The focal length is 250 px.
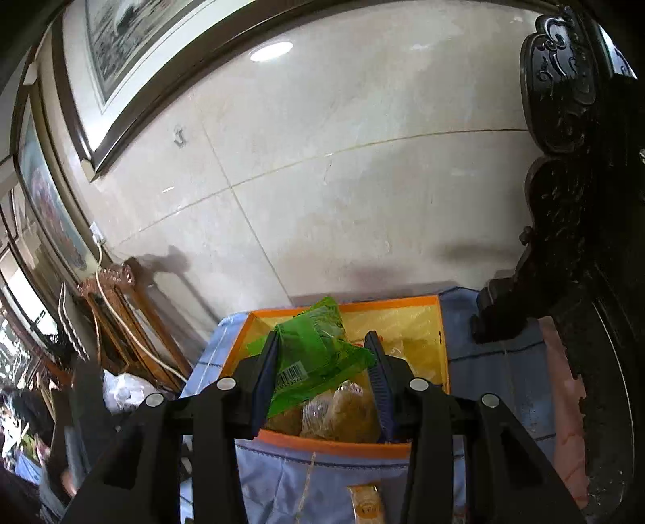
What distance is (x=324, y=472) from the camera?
28.6 cm

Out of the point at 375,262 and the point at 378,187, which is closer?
the point at 378,187

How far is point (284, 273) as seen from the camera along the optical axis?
0.49 meters

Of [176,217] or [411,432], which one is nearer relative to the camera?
[411,432]

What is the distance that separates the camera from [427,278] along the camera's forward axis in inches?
16.36

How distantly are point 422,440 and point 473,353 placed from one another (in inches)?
15.32

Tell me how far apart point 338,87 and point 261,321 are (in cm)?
41.2

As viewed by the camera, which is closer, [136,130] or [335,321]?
[335,321]

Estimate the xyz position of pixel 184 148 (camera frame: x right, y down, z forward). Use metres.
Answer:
(-0.251, -0.230, 0.352)

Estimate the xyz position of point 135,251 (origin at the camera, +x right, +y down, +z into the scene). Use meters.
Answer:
(-0.571, -0.075, 0.590)

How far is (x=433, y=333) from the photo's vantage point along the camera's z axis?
362mm

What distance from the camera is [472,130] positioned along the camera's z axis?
0.24m

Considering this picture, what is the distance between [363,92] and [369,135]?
62mm

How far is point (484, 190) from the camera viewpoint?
28.9 cm

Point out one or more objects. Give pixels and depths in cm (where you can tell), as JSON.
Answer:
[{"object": "wooden stand", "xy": [121, 315], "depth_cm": 57.2}, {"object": "loose packet", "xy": [367, 504]}, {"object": "green snack packet", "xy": [319, 355], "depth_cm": 11.2}]

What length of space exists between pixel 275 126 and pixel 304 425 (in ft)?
1.41

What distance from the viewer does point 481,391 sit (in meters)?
0.30

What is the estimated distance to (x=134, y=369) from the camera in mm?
765
